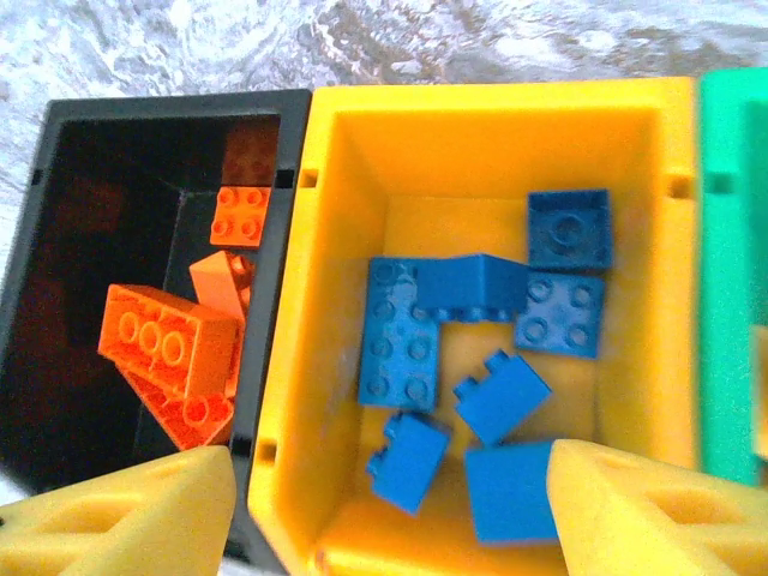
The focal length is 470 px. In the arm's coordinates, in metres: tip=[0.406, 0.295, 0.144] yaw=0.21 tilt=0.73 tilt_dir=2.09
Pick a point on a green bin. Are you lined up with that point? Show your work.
Green bin: at (726, 276)
Where the gripper would land, going straight down: (452, 437)
Gap right in the image ≈ 0.082 m
Gap up in the image ≈ 0.043 m
Image right, in the arm's axes = (cos(yaw), sin(yaw)) = (cos(0.21), sin(0.21)) = (0.978, 0.208)
Image up, in the arm's axes = (-sin(yaw), cos(yaw)) = (-0.208, 0.978)
Move = gap right × image right + gap up × image up = 0.082 × (0.978, 0.208) + 0.043 × (-0.208, 0.978) = (0.071, 0.059) m
Target = tip + move = (0.406, 0.295) + (0.071, 0.059) = (0.477, 0.354) m
Distance to move = √(0.071² + 0.059²) = 0.092 m
Lined up (within 0.02 m)? 0.092 ≥ 0.02, so no
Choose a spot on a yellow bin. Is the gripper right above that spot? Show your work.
Yellow bin: at (480, 132)
Where the gripper would land, going straight down: (452, 437)
Gap right in the image ≈ 0.021 m
Gap up in the image ≈ 0.102 m
Image right, in the arm's axes = (cos(yaw), sin(yaw)) = (cos(0.21), sin(0.21)) = (0.978, 0.208)
Image up, in the arm's axes = (-sin(yaw), cos(yaw)) = (-0.208, 0.978)
Move = gap right × image right + gap up × image up = 0.021 × (0.978, 0.208) + 0.102 × (-0.208, 0.978) = (-0.001, 0.104) m
Target = tip + move = (0.406, 0.295) + (-0.001, 0.104) = (0.405, 0.399) m
Distance to move = √((-0.001)² + 0.104²) = 0.104 m
Lined up (within 0.02 m)? 0.104 ≥ 0.02, so no
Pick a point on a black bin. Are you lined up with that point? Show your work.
Black bin: at (36, 240)
Where the gripper would land, going straight down: (452, 437)
Gap right in the image ≈ -0.154 m
Gap up in the image ≈ 0.079 m
Image right, in the arm's axes = (cos(yaw), sin(yaw)) = (cos(0.21), sin(0.21)) = (0.978, 0.208)
Image up, in the arm's axes = (-sin(yaw), cos(yaw)) = (-0.208, 0.978)
Move = gap right × image right + gap up × image up = -0.154 × (0.978, 0.208) + 0.079 × (-0.208, 0.978) = (-0.167, 0.045) m
Target = tip + move = (0.406, 0.295) + (-0.167, 0.045) = (0.239, 0.340) m
Distance to move = √((-0.167)² + 0.045²) = 0.173 m
Lined up (within 0.02 m)? 0.173 ≥ 0.02, so no
